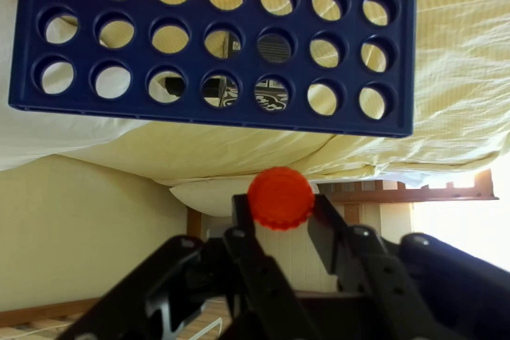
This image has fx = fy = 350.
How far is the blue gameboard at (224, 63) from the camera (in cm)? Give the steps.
True size ≈ 26.3 cm
Endpoints: (12, 58), (414, 69)
Size in the image = √((414 − 12)² + (69 − 58)²) = 402 px
Depth = focal length × true size / size in the image = 350 × 26.3 / 402 = 22.9 cm
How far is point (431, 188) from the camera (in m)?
1.473
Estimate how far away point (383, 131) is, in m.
0.238
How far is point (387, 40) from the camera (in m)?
0.238
